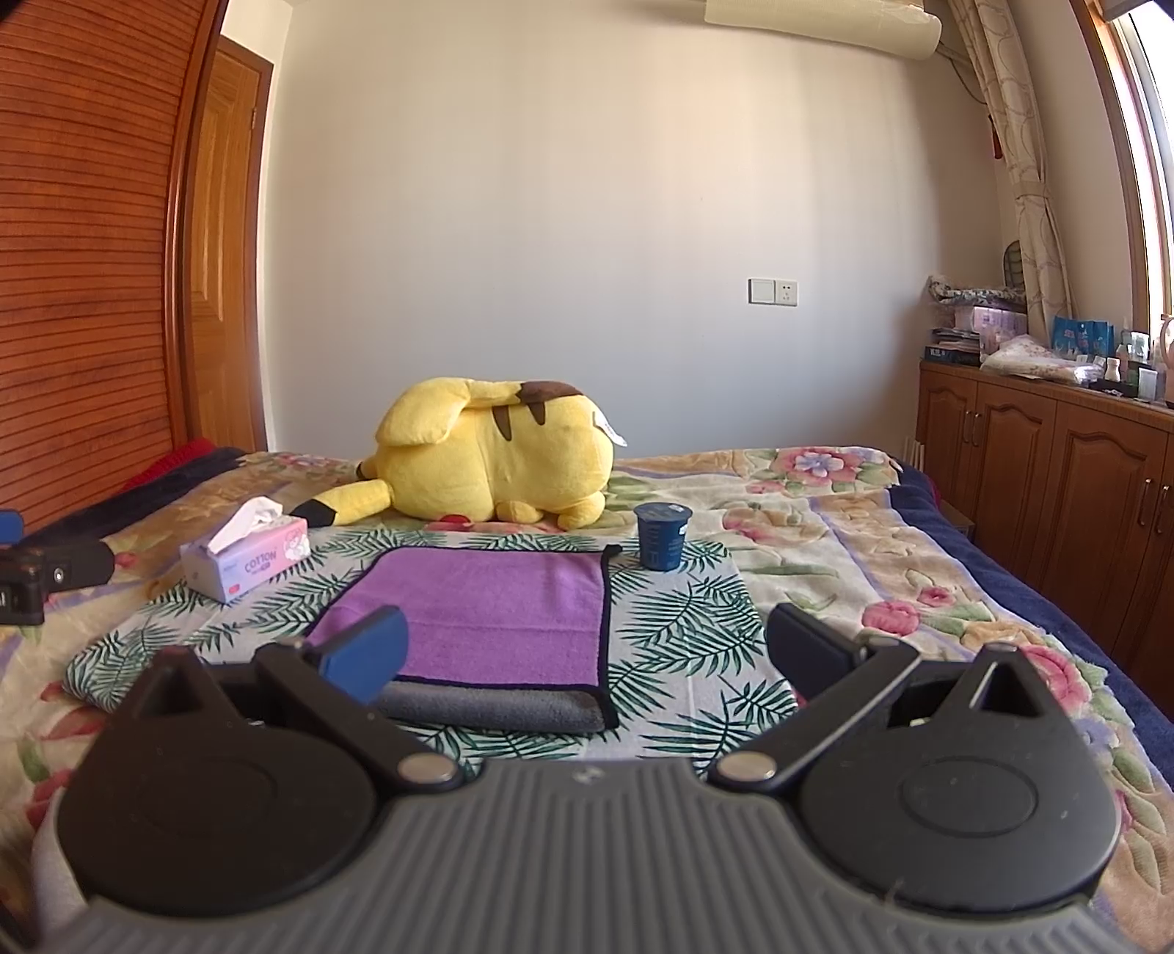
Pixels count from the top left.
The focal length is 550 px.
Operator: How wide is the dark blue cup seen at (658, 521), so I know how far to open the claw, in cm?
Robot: 5.3 centimeters
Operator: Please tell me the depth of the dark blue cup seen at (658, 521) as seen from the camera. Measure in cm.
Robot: 60.4 centimeters
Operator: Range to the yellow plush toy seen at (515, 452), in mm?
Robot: 816 millimeters
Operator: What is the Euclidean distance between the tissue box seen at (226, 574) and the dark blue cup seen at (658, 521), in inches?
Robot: 19.3 inches
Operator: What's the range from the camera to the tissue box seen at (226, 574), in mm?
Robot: 492 millimeters
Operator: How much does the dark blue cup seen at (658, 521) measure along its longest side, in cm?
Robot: 7.9 centimeters
